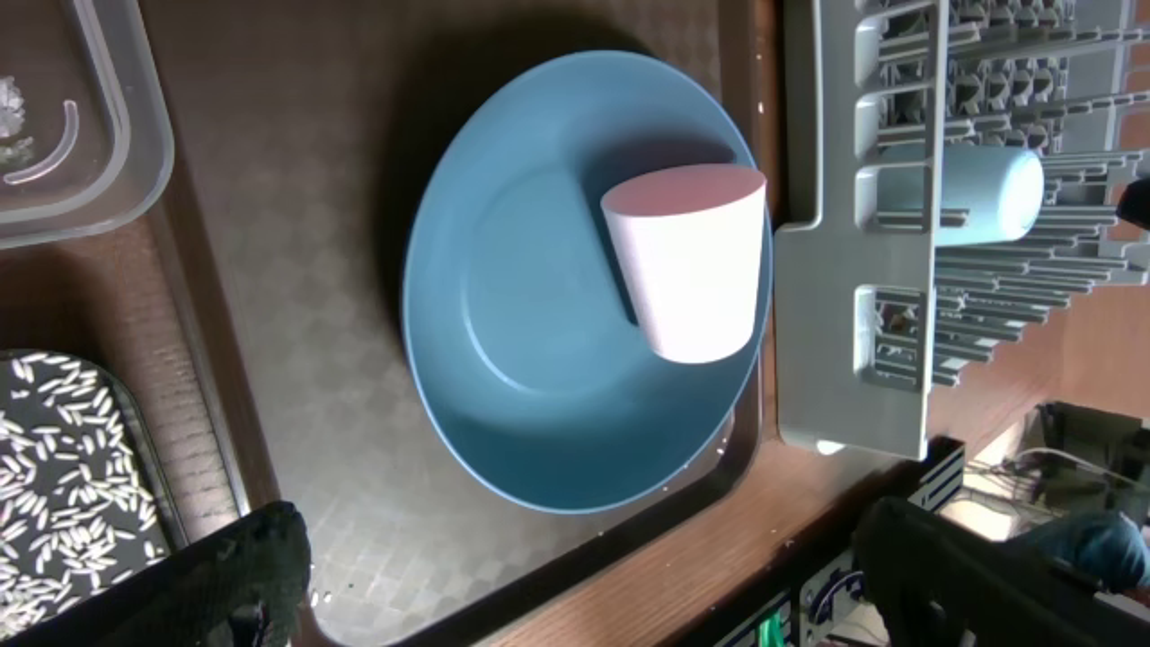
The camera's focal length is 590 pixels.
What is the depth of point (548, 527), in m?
0.32
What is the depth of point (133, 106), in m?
0.12
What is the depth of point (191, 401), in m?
0.21
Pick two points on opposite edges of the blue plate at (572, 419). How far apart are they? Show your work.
Real size ≈ 20.0 cm
Edges: (586, 53), (586, 511)
Size in pixels = 511 - 53 = 458 px
